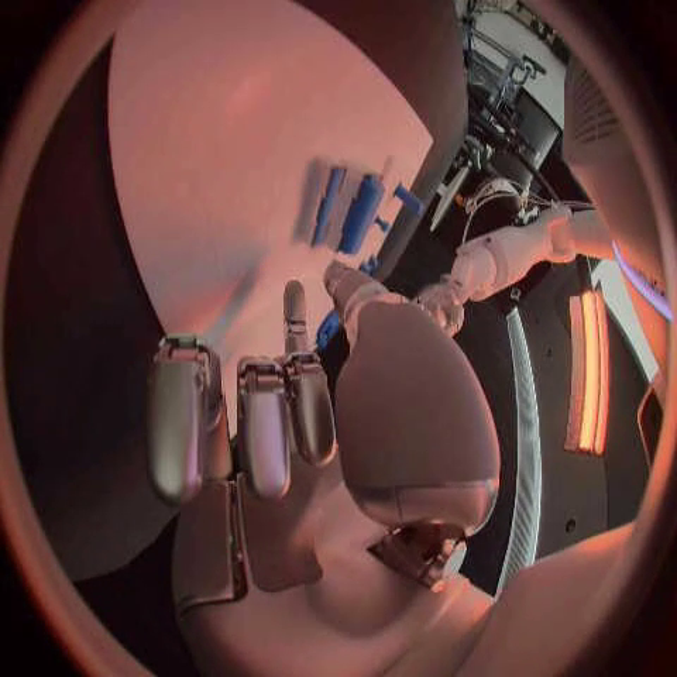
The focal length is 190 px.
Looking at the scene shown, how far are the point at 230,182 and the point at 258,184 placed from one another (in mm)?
18

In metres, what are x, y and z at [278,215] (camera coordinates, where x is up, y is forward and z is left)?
(0.066, 0.116, 0.037)

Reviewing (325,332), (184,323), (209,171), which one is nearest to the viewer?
(209,171)

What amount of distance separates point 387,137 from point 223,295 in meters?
0.192

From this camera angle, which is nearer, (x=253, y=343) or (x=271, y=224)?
(x=271, y=224)

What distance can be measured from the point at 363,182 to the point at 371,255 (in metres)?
0.215

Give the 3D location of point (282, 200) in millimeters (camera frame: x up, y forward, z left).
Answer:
(72, 111, 34)

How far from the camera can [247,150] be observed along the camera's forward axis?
70mm

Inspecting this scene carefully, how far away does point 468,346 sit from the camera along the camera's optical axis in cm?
141.4

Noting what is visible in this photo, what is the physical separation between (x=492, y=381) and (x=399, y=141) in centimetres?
185.6

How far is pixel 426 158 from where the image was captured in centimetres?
27.8

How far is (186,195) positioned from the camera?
0.060 metres

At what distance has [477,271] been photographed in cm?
34.4

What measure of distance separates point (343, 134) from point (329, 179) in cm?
3.3

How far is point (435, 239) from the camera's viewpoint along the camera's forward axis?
5.414 ft

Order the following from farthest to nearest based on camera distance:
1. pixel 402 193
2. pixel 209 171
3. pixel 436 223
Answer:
pixel 436 223, pixel 402 193, pixel 209 171

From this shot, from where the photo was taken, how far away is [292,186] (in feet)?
0.358

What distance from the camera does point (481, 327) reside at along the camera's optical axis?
1.625m

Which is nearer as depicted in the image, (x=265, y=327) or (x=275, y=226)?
(x=275, y=226)

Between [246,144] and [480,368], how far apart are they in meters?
1.844

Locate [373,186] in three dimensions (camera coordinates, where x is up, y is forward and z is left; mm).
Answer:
(98, 135, -32)

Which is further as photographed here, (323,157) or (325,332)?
(325,332)

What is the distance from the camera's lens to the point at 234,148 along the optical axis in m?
0.065
